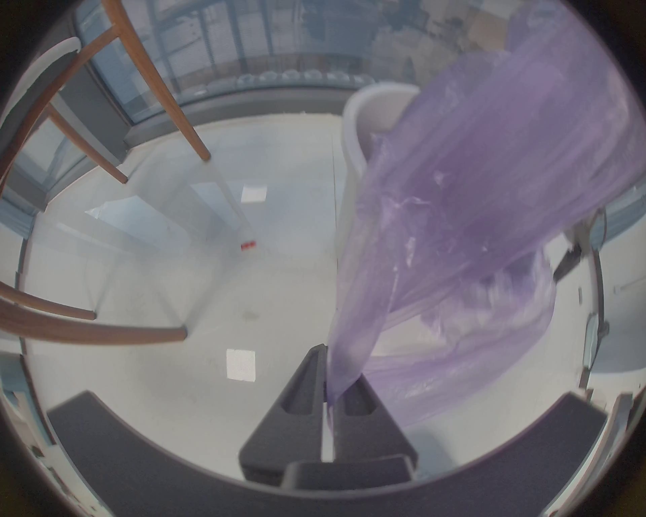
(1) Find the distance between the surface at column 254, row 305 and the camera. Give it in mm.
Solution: 296 mm
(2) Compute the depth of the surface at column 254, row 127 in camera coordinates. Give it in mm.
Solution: 392 mm
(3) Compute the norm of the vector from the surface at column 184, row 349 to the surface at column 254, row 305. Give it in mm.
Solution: 179 mm
